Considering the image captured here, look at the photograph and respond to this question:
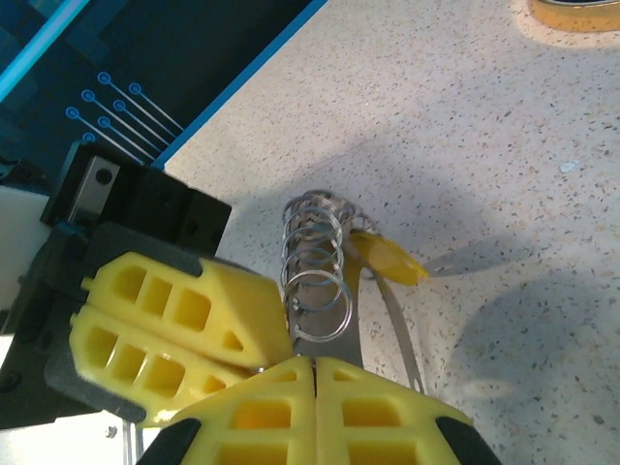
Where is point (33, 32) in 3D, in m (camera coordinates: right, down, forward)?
(-0.369, -0.271, 0.500)

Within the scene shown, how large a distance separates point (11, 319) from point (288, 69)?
1.517ft

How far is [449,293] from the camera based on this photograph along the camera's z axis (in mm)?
226

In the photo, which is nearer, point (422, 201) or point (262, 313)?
point (262, 313)

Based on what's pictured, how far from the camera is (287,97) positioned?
1.538 ft

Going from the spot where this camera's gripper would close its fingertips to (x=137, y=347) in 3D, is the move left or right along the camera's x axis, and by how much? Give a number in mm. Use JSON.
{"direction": "left", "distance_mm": 51}

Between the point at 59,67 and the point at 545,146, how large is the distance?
0.611 metres

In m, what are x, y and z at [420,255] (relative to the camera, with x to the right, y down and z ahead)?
(0.072, 0.012, 0.250)

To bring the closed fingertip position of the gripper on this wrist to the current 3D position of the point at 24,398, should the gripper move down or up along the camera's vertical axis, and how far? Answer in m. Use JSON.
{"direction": "down", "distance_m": 0.019}

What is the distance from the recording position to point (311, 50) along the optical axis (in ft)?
1.625

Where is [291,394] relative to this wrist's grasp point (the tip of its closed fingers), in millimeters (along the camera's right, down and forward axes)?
(-5, -4, -21)

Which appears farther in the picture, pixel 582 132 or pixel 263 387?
pixel 582 132

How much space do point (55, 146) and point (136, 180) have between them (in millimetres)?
555

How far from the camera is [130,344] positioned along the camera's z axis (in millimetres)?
109

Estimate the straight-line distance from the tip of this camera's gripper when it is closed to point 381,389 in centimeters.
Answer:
2.4

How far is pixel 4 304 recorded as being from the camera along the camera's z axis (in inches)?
5.07

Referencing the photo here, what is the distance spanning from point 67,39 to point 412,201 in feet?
1.753

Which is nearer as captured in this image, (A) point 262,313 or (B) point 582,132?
(A) point 262,313

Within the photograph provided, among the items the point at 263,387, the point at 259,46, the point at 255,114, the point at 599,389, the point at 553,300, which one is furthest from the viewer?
the point at 259,46

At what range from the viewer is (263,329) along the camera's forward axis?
0.109m

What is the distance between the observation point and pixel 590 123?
8.96 inches

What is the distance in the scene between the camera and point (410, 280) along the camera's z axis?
0.777 ft

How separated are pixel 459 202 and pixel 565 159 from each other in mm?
65

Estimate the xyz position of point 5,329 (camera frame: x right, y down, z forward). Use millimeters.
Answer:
(-103, 31, 126)

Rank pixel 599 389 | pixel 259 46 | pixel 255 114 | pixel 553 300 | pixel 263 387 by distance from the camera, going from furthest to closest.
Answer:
pixel 259 46, pixel 255 114, pixel 553 300, pixel 599 389, pixel 263 387

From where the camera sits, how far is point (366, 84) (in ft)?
1.259

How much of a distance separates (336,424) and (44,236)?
0.423 feet
